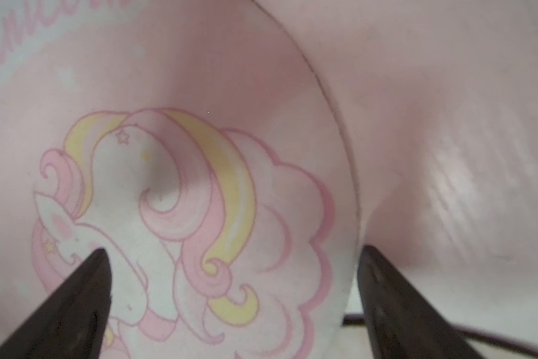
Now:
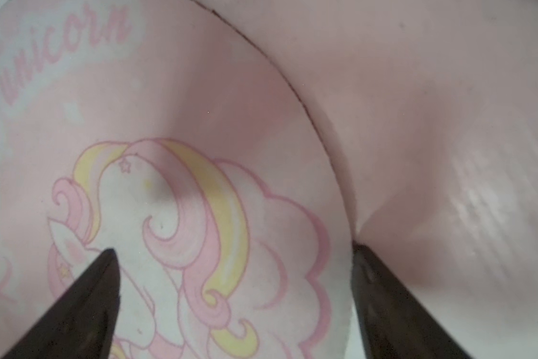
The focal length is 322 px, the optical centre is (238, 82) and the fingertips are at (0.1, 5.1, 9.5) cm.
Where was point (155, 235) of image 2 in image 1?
[152, 208]
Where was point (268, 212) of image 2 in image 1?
[276, 179]
